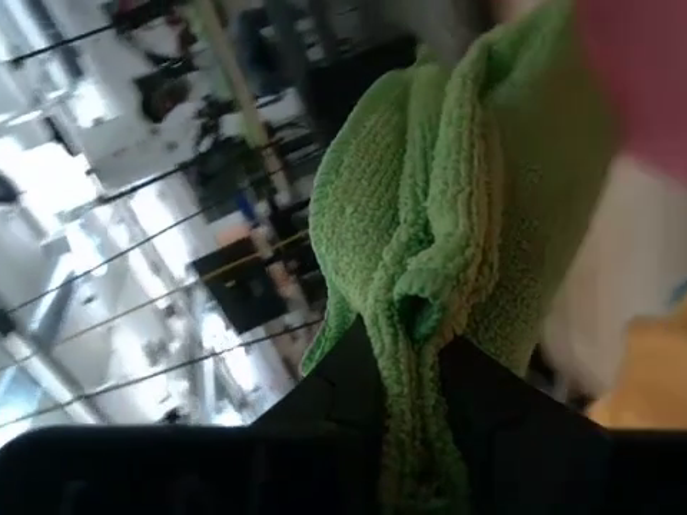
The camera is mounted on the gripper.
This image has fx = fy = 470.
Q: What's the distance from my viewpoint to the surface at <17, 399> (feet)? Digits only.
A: 10.6
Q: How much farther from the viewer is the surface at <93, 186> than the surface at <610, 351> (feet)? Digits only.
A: 10.6
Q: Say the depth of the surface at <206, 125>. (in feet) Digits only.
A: 11.4
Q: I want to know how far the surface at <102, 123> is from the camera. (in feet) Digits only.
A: 11.2
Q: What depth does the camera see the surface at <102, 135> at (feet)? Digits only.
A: 11.3
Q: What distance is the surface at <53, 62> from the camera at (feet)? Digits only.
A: 11.0
